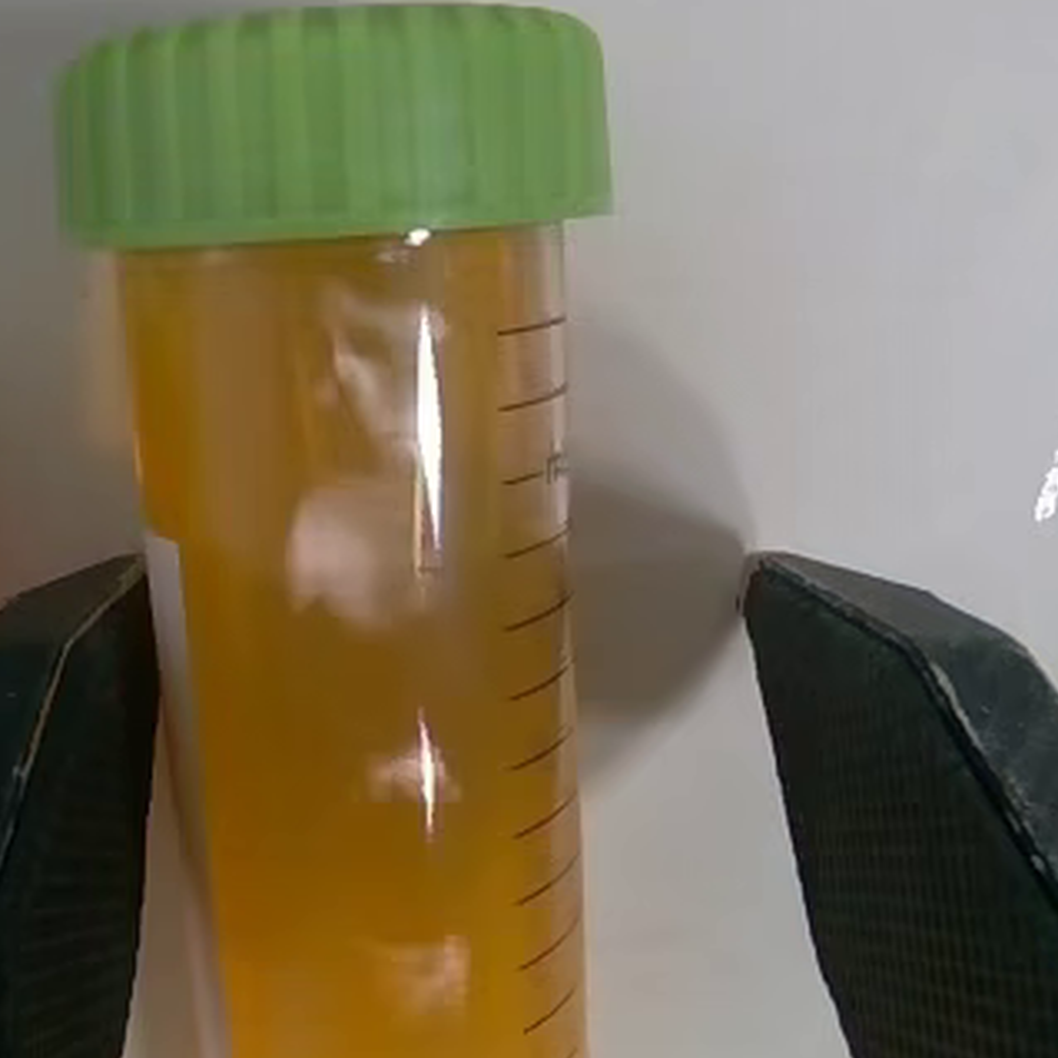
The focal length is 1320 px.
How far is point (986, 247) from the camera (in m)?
0.10
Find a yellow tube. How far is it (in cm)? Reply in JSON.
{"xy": [349, 402], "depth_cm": 8.0}
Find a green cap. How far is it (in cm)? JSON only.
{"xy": [409, 117], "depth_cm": 7.5}
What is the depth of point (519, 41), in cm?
7.7
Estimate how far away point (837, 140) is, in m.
0.10
